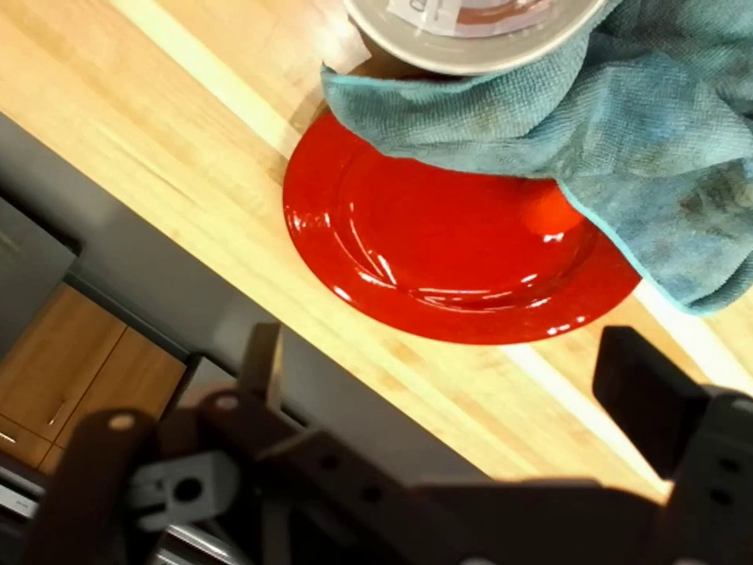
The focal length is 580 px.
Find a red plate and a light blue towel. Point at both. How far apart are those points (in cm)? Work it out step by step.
Red plate: pixel (459, 251), depth ≈ 45.0 cm
Light blue towel: pixel (671, 141), depth ≈ 27.8 cm
Offset across the image ≈ 7.8 cm
Depth offset = 45.0 − 27.8 = 17.2 cm
Total distance = √(offset across the image² + depth offset²) = √(7.8² + 17.2²) = 18.9 cm
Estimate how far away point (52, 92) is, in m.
0.45
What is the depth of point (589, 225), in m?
0.39
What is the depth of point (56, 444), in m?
2.13
